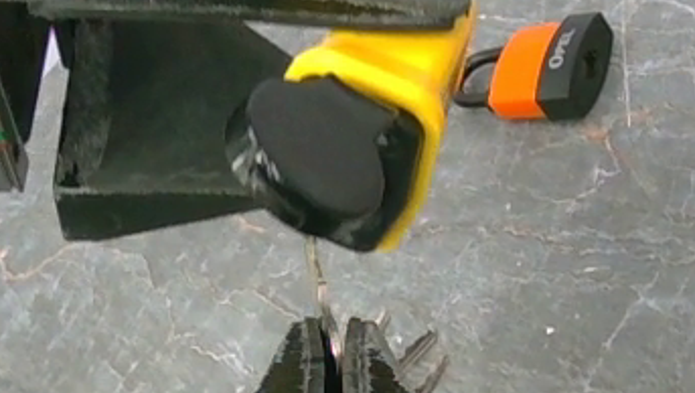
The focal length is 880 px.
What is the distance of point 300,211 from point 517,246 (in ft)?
0.718

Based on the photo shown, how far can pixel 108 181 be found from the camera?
0.614 feet

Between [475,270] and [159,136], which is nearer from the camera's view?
[159,136]

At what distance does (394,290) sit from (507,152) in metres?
0.077

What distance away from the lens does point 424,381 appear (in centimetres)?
33.0

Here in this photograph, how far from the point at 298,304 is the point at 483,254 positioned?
91mm

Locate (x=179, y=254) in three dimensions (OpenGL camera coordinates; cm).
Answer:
(-8.9, -3.1, -46.6)

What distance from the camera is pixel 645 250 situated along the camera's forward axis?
12.33 inches

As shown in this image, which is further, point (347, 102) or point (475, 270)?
point (475, 270)

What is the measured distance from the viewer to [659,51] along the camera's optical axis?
1.191 ft

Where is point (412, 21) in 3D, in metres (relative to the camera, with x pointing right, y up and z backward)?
(0.011, 0.029, -0.148)

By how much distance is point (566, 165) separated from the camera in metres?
0.356

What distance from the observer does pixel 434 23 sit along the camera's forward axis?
149 mm

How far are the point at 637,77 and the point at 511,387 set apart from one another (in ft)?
0.463

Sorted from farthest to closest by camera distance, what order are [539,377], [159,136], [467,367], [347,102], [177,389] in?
[177,389], [467,367], [539,377], [159,136], [347,102]

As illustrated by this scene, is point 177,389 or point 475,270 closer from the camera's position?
point 475,270

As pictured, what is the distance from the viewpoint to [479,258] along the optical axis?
354 mm

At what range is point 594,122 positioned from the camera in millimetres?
360

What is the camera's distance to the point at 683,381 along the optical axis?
0.278 metres

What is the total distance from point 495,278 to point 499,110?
0.257 ft

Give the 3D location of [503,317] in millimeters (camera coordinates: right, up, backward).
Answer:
(59, -46, -331)

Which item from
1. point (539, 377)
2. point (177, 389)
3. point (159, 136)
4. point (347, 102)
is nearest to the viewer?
point (347, 102)

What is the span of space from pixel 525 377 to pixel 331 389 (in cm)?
21.2
